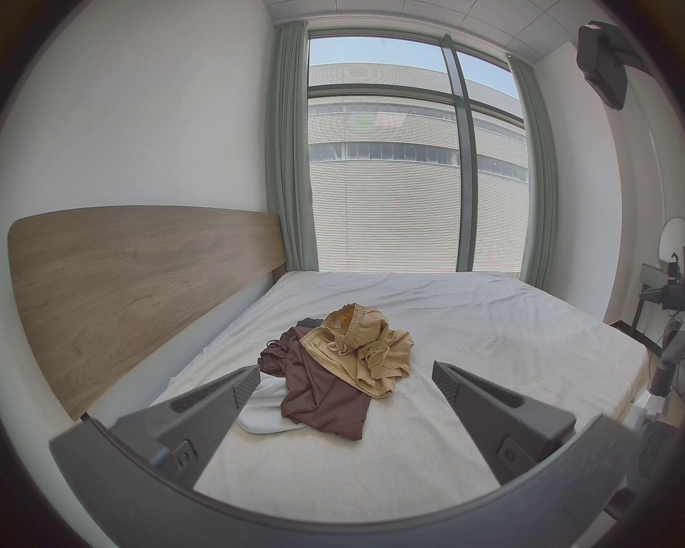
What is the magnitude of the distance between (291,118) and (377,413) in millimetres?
1763

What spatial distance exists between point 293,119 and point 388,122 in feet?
2.668

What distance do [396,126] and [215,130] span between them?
1430mm

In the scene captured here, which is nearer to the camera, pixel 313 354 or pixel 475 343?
pixel 313 354

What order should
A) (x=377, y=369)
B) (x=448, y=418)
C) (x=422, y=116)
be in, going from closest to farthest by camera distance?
(x=448, y=418), (x=377, y=369), (x=422, y=116)

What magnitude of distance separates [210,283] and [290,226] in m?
0.875

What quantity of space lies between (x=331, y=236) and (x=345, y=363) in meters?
1.254

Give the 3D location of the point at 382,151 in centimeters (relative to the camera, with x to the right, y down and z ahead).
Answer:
(35.7, -105.1, 139.2)

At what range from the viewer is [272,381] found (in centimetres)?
35.7

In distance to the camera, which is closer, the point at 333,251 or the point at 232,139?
the point at 232,139

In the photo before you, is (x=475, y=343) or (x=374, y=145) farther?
(x=374, y=145)

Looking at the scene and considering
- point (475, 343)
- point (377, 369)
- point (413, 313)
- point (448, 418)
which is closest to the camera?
point (448, 418)

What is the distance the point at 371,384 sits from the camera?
1.361 ft

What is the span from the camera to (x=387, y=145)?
137.7 cm

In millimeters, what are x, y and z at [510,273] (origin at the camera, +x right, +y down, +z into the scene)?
(1735, -11, 1485)

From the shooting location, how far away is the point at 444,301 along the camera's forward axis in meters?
0.889

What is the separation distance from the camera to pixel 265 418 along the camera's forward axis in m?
0.302

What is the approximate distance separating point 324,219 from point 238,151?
2.789ft

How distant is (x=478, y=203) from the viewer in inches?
53.60

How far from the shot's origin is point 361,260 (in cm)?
162.0

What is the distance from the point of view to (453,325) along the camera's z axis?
2.191 feet

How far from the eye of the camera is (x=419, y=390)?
399 millimetres

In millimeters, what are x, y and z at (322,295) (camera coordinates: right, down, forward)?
(-104, 119, 1004)
